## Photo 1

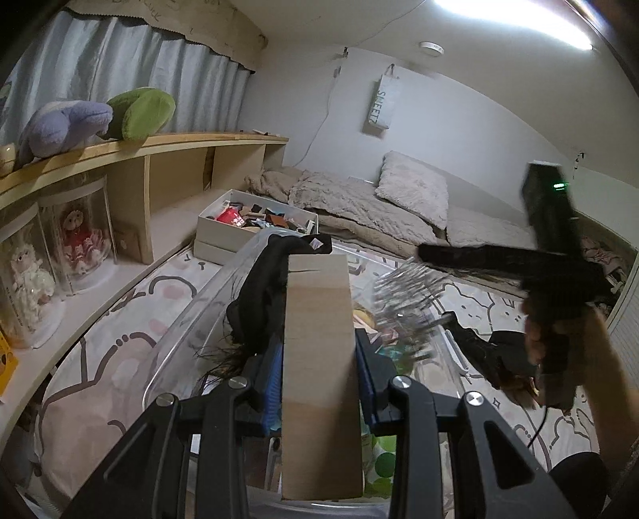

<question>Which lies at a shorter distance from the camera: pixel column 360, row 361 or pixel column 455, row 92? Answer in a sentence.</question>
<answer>From the camera's viewpoint, the closer of pixel column 360, row 361 and pixel column 455, row 92 is pixel column 360, row 361.</answer>
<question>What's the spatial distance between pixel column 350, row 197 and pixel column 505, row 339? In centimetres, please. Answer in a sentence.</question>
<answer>Taking depth into account, pixel column 350, row 197 and pixel column 505, row 339 are 77.4 centimetres apart.</answer>
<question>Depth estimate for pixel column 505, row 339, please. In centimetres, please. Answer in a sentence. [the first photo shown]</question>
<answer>From where the picture was taken, pixel column 505, row 339 is about 51.2 centimetres away.</answer>
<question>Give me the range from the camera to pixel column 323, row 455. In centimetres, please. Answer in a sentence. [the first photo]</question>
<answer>The camera sees pixel column 323, row 455 at a depth of 7.6 centimetres.</answer>
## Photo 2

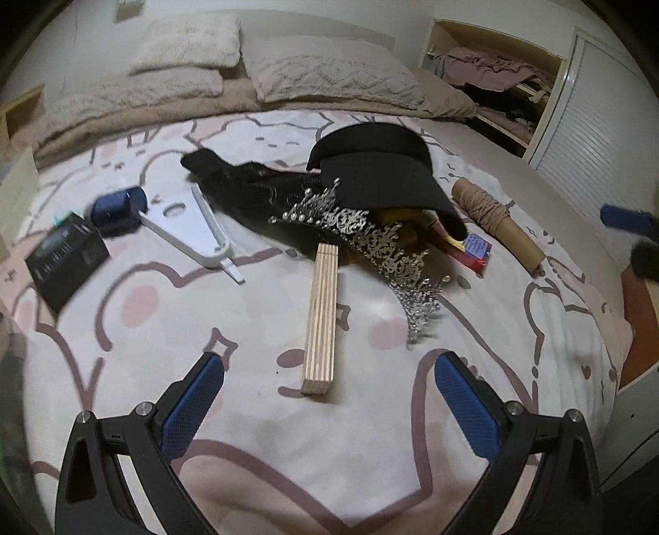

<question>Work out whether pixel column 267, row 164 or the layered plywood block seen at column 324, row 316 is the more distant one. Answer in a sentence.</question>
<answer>Between pixel column 267, row 164 and the layered plywood block seen at column 324, row 316, the one lying at greater depth is pixel column 267, row 164.</answer>
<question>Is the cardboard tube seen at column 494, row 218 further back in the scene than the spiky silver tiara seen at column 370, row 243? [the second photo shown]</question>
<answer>Yes</answer>
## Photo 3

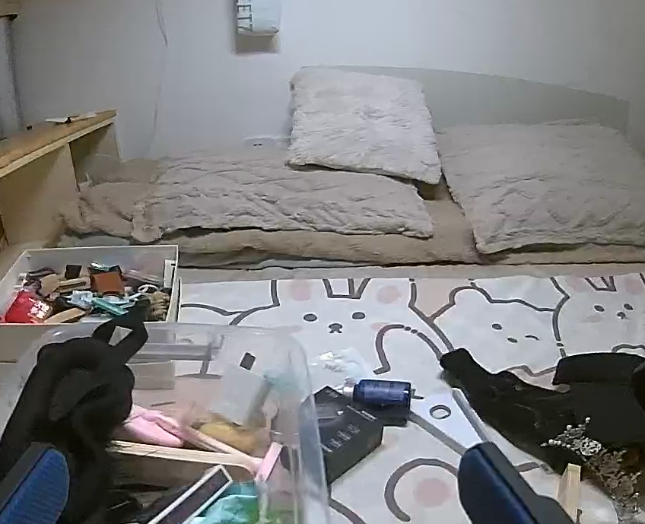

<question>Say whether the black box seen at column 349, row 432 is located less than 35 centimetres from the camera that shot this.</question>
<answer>No</answer>
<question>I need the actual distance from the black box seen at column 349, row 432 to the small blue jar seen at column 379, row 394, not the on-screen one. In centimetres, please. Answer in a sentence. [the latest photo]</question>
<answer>Between the black box seen at column 349, row 432 and the small blue jar seen at column 379, row 394, the distance is 8.5 centimetres.</answer>
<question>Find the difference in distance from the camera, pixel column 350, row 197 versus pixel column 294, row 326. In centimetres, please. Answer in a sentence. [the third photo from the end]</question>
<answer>Pixel column 350, row 197 sits deeper in the scene than pixel column 294, row 326, by 85.2 centimetres.</answer>
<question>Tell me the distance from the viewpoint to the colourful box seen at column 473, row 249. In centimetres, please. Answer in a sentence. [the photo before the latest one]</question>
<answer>The colourful box seen at column 473, row 249 has a depth from the camera of 28.5 centimetres.</answer>
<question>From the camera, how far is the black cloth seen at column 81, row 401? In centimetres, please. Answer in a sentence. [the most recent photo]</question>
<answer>The distance from the camera to the black cloth seen at column 81, row 401 is 32.3 centimetres.</answer>
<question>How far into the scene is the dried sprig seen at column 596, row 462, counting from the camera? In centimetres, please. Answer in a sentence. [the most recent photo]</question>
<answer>Looking through the camera, the dried sprig seen at column 596, row 462 is about 48.1 centimetres away.</answer>
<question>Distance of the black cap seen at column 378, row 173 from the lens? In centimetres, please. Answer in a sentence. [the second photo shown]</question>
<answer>Looking through the camera, the black cap seen at column 378, row 173 is about 22.6 centimetres away.</answer>
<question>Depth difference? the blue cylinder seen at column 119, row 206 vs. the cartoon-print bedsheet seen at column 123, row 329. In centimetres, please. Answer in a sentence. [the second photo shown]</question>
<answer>The camera's distance to the blue cylinder seen at column 119, row 206 is greater than its distance to the cartoon-print bedsheet seen at column 123, row 329 by 4.7 centimetres.</answer>
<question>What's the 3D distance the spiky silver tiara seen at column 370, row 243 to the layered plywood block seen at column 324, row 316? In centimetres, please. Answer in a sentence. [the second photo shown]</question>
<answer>Measured point to point, the spiky silver tiara seen at column 370, row 243 and the layered plywood block seen at column 324, row 316 are 11.2 centimetres apart.</answer>
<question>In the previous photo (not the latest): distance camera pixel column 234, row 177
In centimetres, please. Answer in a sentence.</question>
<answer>Pixel column 234, row 177 sits 26.6 centimetres from the camera.</answer>
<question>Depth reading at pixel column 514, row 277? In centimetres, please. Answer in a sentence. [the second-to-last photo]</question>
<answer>Pixel column 514, row 277 sits 28.4 centimetres from the camera.</answer>
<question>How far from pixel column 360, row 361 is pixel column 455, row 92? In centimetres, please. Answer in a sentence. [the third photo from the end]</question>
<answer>The Euclidean distance from pixel column 455, row 92 to pixel column 360, row 361 measures 152.3 centimetres.</answer>
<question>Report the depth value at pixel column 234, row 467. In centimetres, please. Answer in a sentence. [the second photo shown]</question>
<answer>From the lens, pixel column 234, row 467 is about 12.1 centimetres away.</answer>
